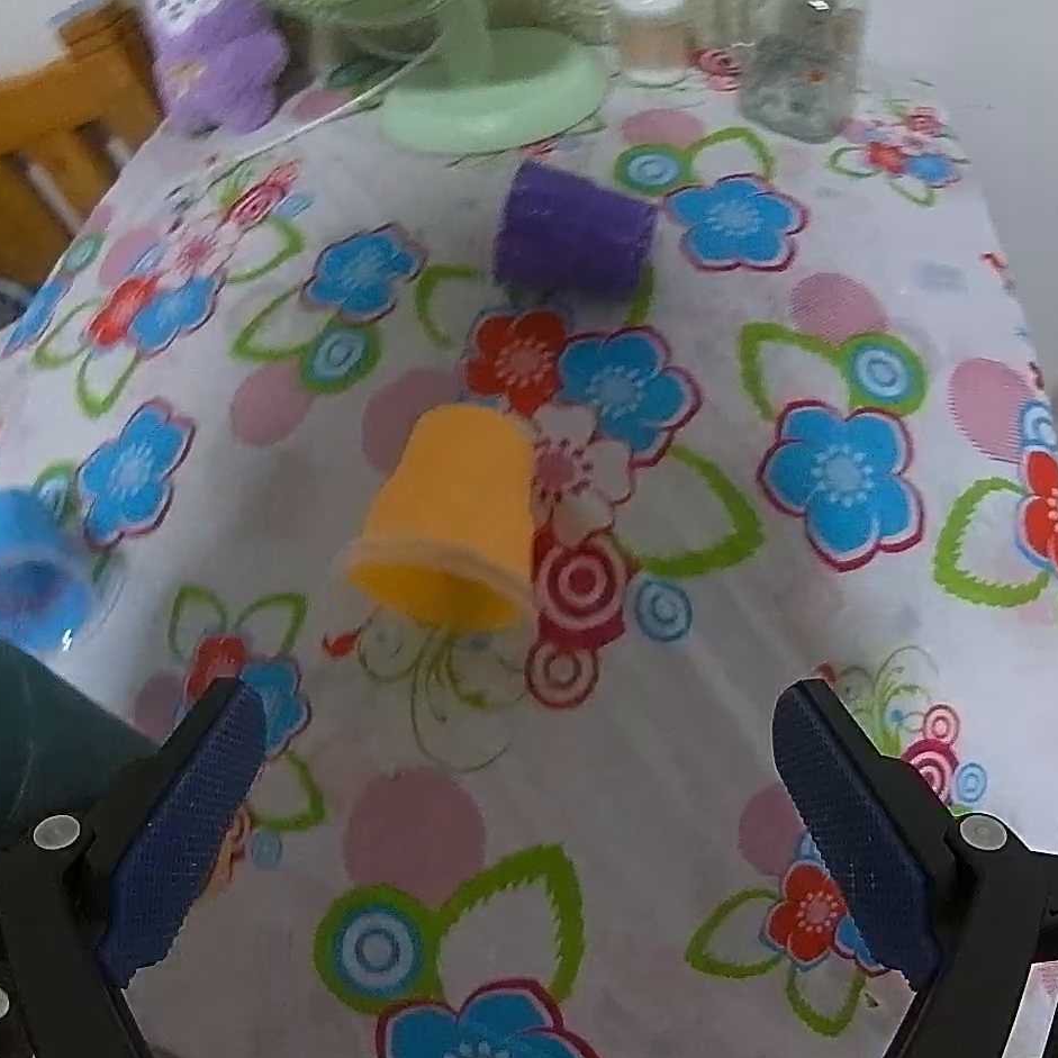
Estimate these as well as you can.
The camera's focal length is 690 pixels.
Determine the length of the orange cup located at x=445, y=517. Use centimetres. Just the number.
9.2
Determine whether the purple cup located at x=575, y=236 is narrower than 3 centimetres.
no
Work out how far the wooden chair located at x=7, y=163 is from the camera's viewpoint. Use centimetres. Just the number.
63.6
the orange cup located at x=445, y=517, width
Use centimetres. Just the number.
6.1
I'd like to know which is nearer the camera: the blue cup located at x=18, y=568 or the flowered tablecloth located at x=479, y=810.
flowered tablecloth
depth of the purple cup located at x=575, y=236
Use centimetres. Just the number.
31.0
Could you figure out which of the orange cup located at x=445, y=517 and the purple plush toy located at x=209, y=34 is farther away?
purple plush toy
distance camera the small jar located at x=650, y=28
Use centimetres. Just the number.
40.6
